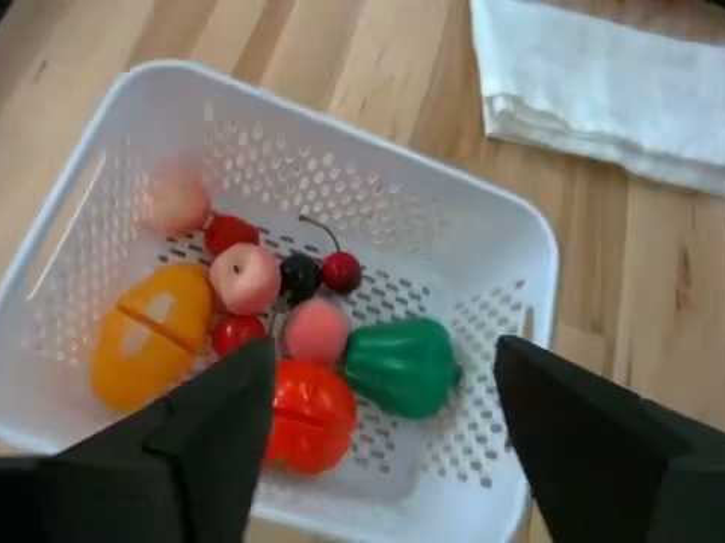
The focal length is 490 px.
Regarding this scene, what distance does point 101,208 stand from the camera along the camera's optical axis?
0.195 m

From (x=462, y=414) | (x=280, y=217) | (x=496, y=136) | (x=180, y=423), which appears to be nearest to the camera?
(x=180, y=423)

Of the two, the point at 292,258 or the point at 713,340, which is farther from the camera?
the point at 713,340

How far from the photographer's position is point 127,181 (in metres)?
0.211

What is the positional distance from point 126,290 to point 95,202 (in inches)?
2.42

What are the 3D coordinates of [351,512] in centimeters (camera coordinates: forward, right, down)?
(19.6, -0.5, 9.7)

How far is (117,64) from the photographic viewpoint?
0.273m

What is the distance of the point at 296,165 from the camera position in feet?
0.753

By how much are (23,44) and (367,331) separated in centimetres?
24.4

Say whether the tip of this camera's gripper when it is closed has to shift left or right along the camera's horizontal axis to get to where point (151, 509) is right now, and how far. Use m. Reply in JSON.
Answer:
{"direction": "left", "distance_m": 0.029}

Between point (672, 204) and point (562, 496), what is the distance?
35.4 centimetres

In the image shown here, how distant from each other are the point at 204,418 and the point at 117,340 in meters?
0.161

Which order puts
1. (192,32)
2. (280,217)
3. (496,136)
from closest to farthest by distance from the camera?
(280,217) → (192,32) → (496,136)

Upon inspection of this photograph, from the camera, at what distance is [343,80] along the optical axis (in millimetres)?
312

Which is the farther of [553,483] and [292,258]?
[292,258]

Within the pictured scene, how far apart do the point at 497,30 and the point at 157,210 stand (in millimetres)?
264

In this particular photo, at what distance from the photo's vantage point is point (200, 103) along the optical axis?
0.204 meters

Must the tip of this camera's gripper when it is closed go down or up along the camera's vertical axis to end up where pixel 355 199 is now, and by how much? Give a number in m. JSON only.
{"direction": "up", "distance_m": 0.056}

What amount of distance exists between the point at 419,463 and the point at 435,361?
6.0 cm

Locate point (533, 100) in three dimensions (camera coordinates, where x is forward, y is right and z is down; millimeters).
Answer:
(328, 114, -114)

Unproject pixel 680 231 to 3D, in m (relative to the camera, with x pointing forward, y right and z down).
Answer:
(0.357, 0.229, -0.029)

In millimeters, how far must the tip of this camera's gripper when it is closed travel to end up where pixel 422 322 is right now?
132

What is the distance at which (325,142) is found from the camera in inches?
8.30

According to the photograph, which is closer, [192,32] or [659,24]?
[192,32]

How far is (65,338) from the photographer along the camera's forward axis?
0.642 ft

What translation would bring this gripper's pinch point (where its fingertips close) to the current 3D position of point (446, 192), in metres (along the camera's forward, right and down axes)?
(0.113, 0.030, -0.056)

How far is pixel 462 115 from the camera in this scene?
0.331m
